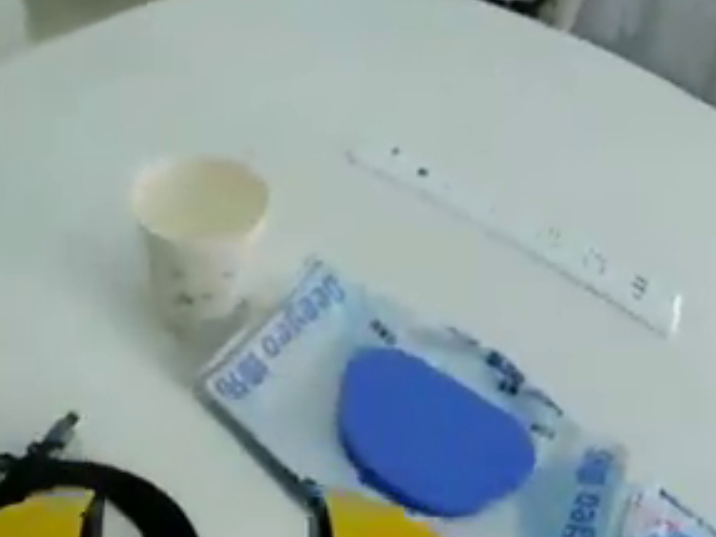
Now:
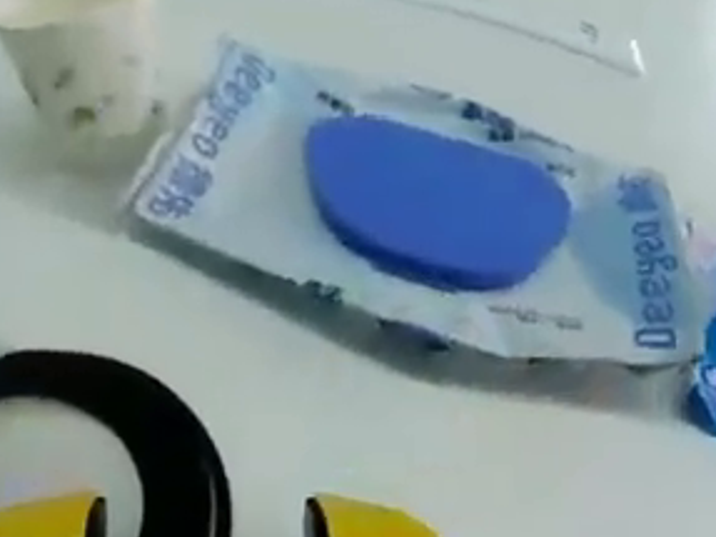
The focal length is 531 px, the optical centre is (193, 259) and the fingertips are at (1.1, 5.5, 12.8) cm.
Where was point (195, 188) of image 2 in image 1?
[254, 378]
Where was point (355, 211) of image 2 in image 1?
[361, 432]
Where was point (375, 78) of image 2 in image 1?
[422, 316]
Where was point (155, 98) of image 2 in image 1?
[244, 297]
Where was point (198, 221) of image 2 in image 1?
[248, 405]
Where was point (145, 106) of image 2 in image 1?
[235, 302]
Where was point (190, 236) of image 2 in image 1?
[237, 417]
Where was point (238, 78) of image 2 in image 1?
[312, 296]
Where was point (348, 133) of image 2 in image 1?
[382, 364]
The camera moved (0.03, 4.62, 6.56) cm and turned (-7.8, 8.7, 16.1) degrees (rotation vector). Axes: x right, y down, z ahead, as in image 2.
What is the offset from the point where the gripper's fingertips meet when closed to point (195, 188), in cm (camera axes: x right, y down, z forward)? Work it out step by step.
In image 1: (254, 378)
Lens distortion: small
Corrected for the turn = (254, 378) rotated by (7.8, -8.7, -16.1) degrees = (193, 294)
Disparity in y = 294 - 188 = 106 px
Pixels from centre = 294 - 259 = 35 px
Depth = (focal length × move down - pixels from centre × move ahead) / disparity = (531 × 4.62 - 35 × 6.56) / 106 = (2453.22 - 229.6) / 106 = 2223.62 / 106 = 21.0 cm
Right of the camera = (x - centre x) × depth / focal length = (195 - 193) × 21.0 / 531 = 0.1 cm
Down from the camera = (y - centre y) × depth / focal length = (188 - 259) × 21.0 / 531 = -2.8 cm
From the fingertips = (right, down, depth) - fingertips = (0.1, -2.8, 21.0) - (1.1, 5.5, 12.8) = (-1.0, -8.3, 8.2) cm
Between the fingers? no
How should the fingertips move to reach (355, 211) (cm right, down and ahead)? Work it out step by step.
In image 1: (361, 432)
Lens distortion: too large to triangulate
Depth by eye ≈ 18.0 cm
Right of the camera ≈ 5.7 cm
Down from the camera ≈ -1.7 cm
From the fingertips = (right, down, depth) - fingertips = (5.7, -1.7, 18.0) - (1.1, 5.5, 12.8) = (4.6, -7.2, 5.2) cm
Between the fingers? no
